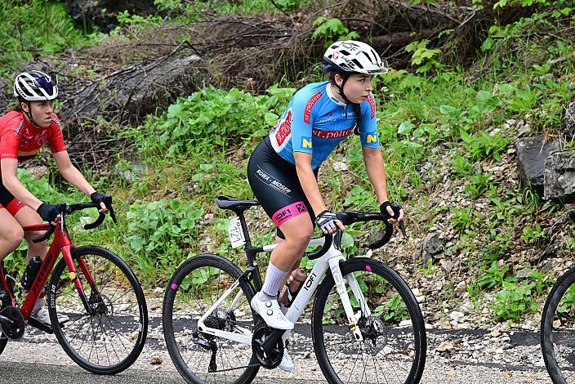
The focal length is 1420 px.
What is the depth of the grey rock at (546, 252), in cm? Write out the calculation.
Edges: (535, 263), (556, 243)
Actual size ~ 25.5 cm
Size in pixels = sqrt((556 - 535)**2 + (263 - 243)**2) = 29 px
Distance from the camera = focal length * actual size / size in pixels = 1420 * 25.5 / 29 = 1248.6 cm
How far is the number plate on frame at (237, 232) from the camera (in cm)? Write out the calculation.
Edges: (232, 218), (239, 247)
Actual size ~ 19.8 cm
Size in pixels = sqrt((239 - 232)**2 + (247 - 218)**2) = 30 px
Distance from the camera = focal length * actual size / size in pixels = 1420 * 19.8 / 30 = 937.2 cm
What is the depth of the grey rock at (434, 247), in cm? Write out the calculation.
Edges: (427, 233), (427, 261)
Actual size ~ 27.3 cm
Size in pixels = 261 - 233 = 28 px
Distance from the camera = focal length * actual size / size in pixels = 1420 * 27.3 / 28 = 1384.5 cm
